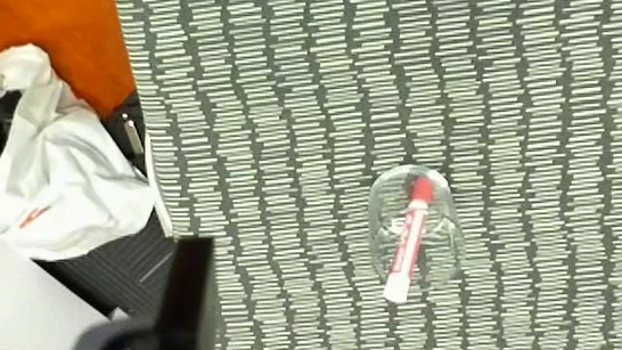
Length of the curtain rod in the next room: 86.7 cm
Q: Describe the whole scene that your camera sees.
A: A clear glass with a red and white marker sits on a grey fabric patterned with short whitish dashes. To the left are a crumpled white plastic bag, something orange and some dark items. A blurry dark shape pokes in near the bottom of the view.
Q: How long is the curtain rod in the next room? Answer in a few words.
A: 86.7 cm
Q: Distance from the white bag at (59, 182) to the marker at (407, 244) in cm?
A: 64.4 cm
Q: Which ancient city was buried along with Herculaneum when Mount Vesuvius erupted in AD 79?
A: Pompeii was buried along with Herculaneum by the eruption of Mount Vesuvius.
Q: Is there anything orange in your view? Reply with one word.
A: Yes
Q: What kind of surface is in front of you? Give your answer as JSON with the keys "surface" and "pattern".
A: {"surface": "fabric", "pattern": "grey with rows of short whitish dashes"}
